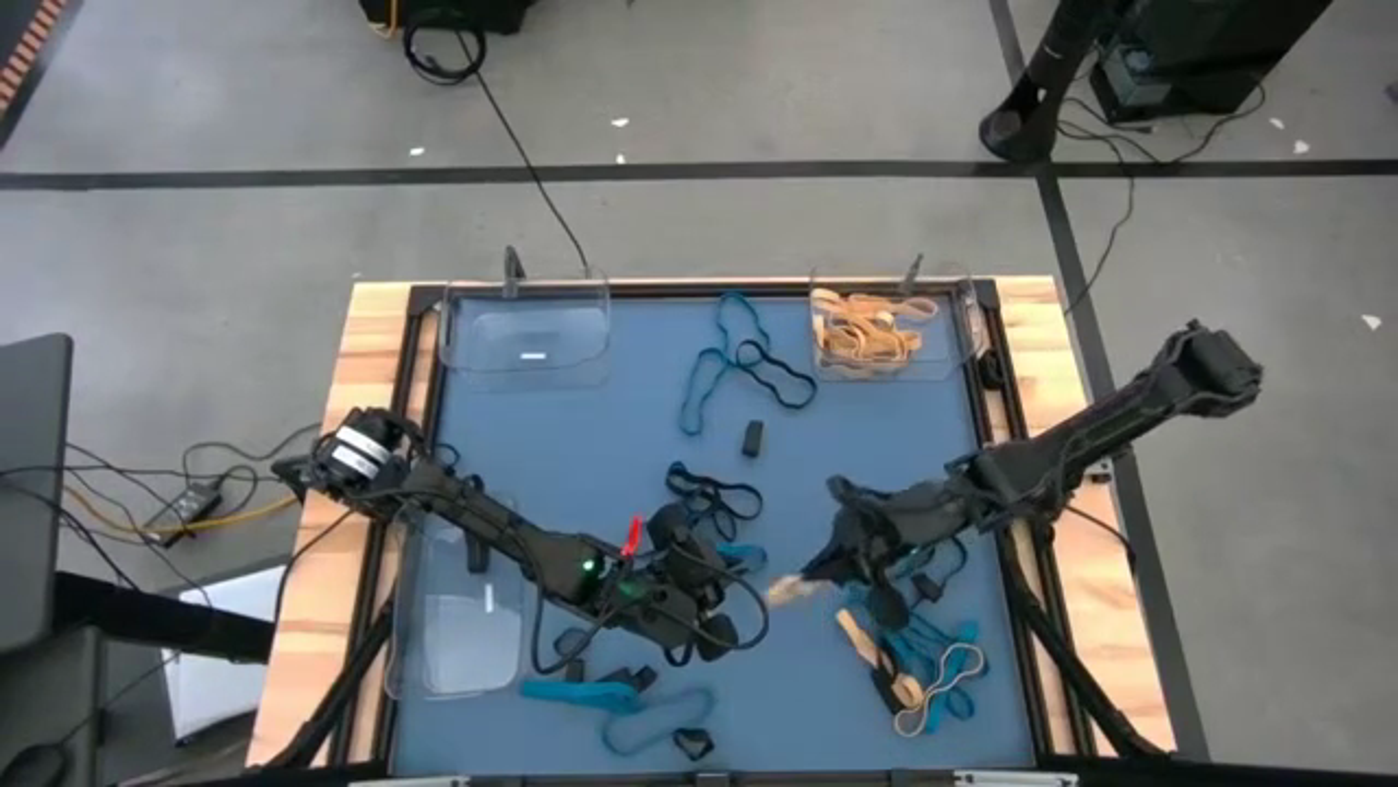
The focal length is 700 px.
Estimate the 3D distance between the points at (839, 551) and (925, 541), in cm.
10.5
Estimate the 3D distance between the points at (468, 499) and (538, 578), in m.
0.11
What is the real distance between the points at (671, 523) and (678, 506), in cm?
2.6
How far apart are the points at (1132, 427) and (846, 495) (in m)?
0.30
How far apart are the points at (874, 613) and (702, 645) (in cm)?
20.3
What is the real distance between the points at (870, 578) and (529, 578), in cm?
37.6
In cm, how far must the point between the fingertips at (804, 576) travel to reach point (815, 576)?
2.1
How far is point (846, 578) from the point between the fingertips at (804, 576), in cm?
5.0
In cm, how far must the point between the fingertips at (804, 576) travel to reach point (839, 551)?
5.3
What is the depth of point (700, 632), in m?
0.81
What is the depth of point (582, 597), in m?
0.74
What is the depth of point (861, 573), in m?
0.79
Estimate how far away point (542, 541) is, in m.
0.72
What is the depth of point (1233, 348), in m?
0.71
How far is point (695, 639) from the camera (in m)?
0.82
